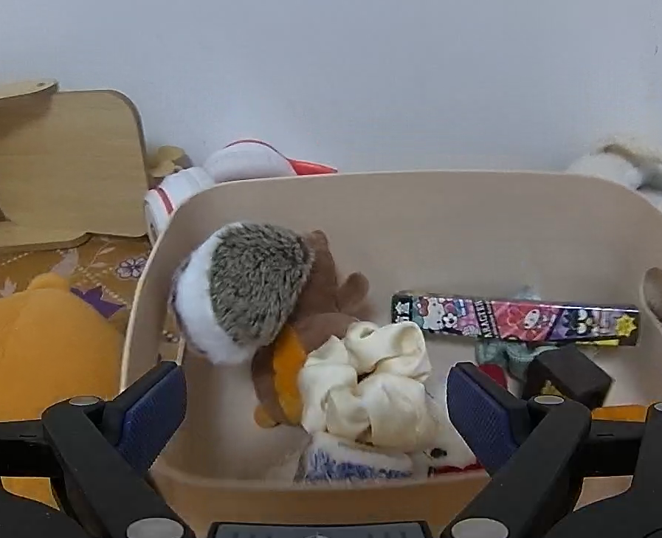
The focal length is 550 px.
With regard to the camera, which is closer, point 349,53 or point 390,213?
point 390,213

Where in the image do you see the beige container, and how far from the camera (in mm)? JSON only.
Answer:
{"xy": [468, 215], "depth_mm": 365}

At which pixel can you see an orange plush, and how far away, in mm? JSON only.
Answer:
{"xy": [24, 347], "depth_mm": 231}

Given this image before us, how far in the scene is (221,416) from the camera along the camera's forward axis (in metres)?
0.320

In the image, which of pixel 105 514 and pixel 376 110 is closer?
pixel 105 514

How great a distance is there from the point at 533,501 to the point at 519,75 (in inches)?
19.45

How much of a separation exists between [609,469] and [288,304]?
213mm

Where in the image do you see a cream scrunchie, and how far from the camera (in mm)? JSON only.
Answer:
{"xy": [371, 385], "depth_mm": 242}

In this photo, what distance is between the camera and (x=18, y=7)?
0.411 metres

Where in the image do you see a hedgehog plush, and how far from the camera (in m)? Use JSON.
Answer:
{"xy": [239, 295], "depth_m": 0.260}

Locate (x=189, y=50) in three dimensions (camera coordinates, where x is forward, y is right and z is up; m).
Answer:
(0.456, -0.126, 0.194)

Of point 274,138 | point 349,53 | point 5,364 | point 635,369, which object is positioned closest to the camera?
point 5,364

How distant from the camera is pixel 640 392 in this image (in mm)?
321

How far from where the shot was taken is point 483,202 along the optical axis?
14.20 inches

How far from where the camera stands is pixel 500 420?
0.370 feet

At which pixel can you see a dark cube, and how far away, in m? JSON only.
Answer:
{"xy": [571, 378], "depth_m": 0.289}

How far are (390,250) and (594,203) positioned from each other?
0.487ft

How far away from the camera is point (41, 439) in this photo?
89 millimetres

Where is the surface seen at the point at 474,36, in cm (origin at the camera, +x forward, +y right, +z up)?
(46.3, 13.2, 21.1)

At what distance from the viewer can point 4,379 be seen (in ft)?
0.710

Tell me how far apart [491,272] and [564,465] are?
322 mm

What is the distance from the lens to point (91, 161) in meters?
0.441

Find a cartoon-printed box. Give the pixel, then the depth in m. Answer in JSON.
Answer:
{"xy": [512, 321], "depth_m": 0.340}
